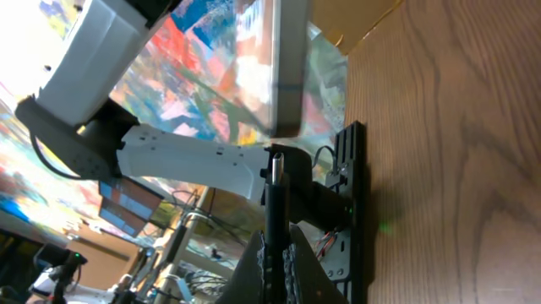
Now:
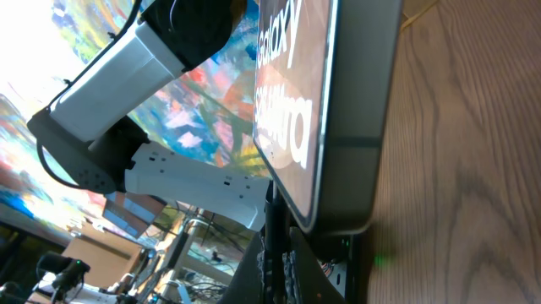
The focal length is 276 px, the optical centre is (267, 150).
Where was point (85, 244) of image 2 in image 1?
[83, 246]
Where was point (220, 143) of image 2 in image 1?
[216, 134]
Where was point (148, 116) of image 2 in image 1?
[142, 107]
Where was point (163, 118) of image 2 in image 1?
[158, 109]
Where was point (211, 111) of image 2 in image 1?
[206, 99]
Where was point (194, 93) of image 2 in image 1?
[189, 81]
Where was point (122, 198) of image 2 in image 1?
[117, 194]
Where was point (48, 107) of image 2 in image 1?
moved
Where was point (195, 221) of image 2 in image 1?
[193, 215]
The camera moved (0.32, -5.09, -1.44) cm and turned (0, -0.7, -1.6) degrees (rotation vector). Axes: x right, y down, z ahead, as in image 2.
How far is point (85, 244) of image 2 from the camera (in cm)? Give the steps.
In image 1: (83, 246)
Lens distortion: small
Without the rotation = (83, 246) rotated by (0, 0.7, 1.6) degrees = (85, 240)
Parallax in y = 240 - 244 = -4 px, too small to triangulate
Estimated depth ≈ 354.8 cm
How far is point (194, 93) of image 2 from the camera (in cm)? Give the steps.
In image 1: (189, 81)
Lens distortion: small
Without the rotation = (189, 81) rotated by (0, 0.7, 1.6) degrees = (195, 79)
Parallax in y = 79 - 93 = -14 px
Pixels from centre = 79 - 150 = -71 px
Depth = (focal length · move down - pixels from centre · move ahead) / parallax = (276 · (-5.09) - (-71) · (-1.44)) / (-14) = (-1404.84 - 102.24) / (-14) = -1507.08 / (-14) = 107.6 cm
